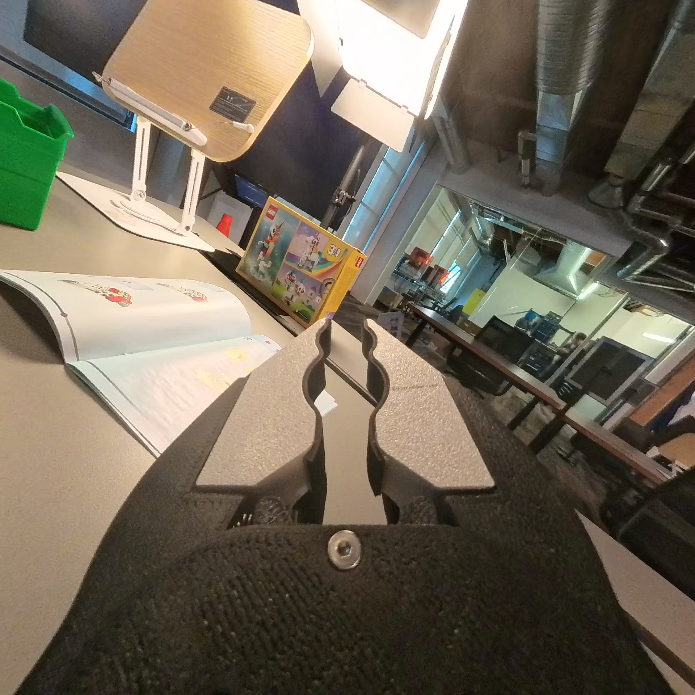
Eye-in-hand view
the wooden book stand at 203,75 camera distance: 44.5 centimetres
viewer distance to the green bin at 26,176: 26.4 centimetres
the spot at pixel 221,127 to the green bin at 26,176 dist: 25.5 centimetres
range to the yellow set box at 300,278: 45.8 centimetres
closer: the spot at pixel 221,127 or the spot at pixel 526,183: the spot at pixel 221,127
